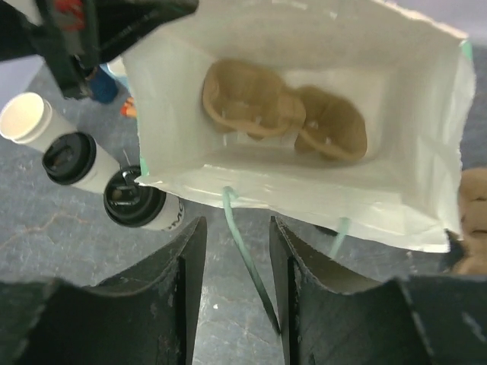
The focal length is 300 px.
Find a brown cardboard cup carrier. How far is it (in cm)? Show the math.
Position in the image: (247, 99)
Opposite edges: (203, 91), (304, 110)
Apparent size = √((304 − 203)² + (110 − 91)²) = 103 px
Actual size ≈ 12.1 cm
Distance from the camera = focal length × actual size ÷ apparent size = 300 × 12.1 ÷ 103 = 35.2 cm
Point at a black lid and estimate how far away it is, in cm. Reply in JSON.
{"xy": [68, 159], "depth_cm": 44.4}
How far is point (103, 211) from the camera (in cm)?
54.4
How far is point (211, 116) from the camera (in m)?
0.335
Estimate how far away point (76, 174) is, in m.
0.442
